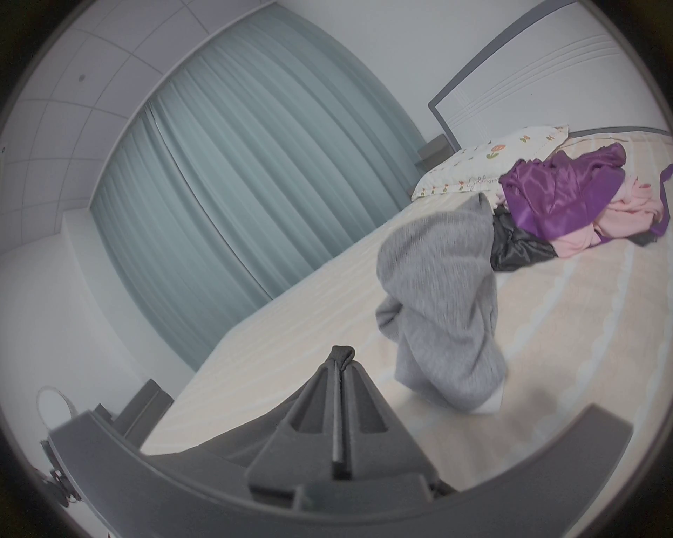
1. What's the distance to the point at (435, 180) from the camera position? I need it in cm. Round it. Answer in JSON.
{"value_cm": 72}
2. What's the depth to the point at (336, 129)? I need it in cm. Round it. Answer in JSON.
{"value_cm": 109}
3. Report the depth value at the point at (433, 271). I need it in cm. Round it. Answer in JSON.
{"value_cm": 16}
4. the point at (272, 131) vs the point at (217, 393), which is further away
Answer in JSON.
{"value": "point at (272, 131)"}
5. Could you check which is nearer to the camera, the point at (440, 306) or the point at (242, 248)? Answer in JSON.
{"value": "point at (440, 306)"}
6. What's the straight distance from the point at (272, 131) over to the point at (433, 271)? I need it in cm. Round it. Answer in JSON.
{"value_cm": 146}
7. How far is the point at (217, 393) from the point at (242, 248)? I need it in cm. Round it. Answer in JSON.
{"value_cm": 111}
